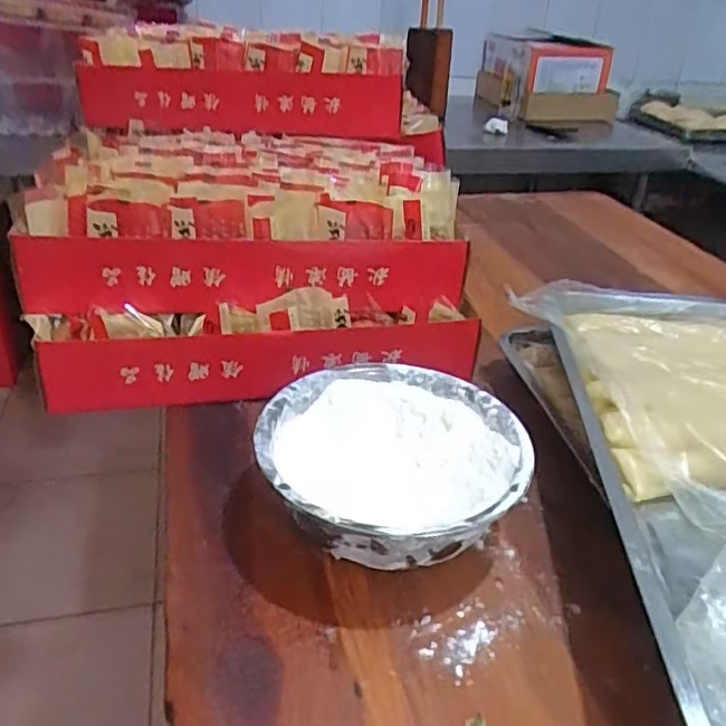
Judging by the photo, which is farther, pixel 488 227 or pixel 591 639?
pixel 488 227

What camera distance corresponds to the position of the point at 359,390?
64.3 centimetres

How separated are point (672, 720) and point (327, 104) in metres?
0.85

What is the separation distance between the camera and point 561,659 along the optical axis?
0.47m

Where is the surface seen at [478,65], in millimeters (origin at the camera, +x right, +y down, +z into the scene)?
(382, -983, 2198)

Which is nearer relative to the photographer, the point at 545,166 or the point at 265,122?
the point at 265,122

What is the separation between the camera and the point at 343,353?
728 mm

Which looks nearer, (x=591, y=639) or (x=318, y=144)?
(x=591, y=639)

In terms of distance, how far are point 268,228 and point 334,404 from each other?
0.20 meters

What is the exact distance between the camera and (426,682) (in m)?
0.46

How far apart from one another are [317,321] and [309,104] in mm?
403

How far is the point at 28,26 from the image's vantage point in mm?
1469

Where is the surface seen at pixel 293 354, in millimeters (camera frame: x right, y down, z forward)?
(-75, -9, 712)

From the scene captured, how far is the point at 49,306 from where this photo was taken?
2.694 ft

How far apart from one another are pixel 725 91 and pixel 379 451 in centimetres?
224.1

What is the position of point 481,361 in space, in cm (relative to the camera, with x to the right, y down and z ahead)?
(15.0, -0.2, 84.1)

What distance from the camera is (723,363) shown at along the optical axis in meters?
0.69

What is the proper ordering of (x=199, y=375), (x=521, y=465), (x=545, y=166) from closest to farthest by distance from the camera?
(x=521, y=465) → (x=199, y=375) → (x=545, y=166)

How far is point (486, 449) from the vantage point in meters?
0.58

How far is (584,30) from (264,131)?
141.5cm

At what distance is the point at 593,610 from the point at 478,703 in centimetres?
12.9

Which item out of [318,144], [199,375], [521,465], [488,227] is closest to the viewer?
[521,465]

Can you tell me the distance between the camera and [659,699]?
0.45 m
